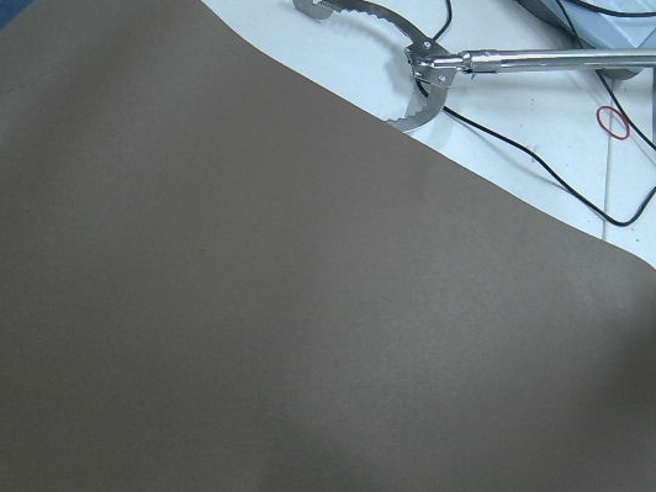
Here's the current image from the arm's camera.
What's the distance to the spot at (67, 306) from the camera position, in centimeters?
20.3 cm.

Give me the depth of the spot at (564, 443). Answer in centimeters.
25.1 cm.

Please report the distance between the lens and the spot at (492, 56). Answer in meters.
0.494 m.

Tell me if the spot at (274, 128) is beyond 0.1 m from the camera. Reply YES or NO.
YES.

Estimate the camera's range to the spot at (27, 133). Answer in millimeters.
227 mm.

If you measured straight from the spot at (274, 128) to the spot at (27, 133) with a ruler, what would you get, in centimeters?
10.2 cm.

